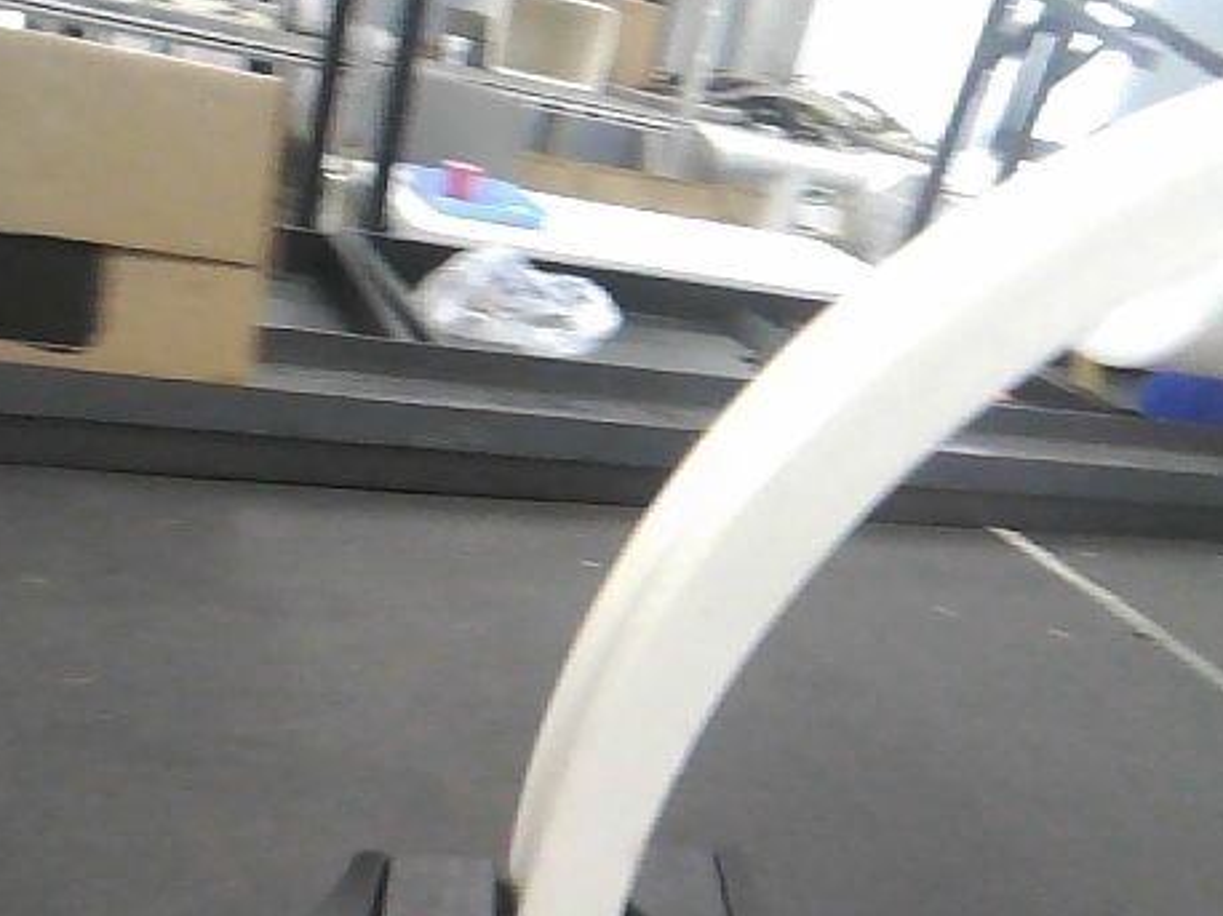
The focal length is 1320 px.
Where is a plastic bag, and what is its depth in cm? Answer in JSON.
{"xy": [498, 316], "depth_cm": 179.5}
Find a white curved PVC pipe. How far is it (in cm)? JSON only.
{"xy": [1210, 169], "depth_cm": 9.3}
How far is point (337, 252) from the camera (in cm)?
165.1
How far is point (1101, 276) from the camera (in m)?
0.09
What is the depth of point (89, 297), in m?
0.93
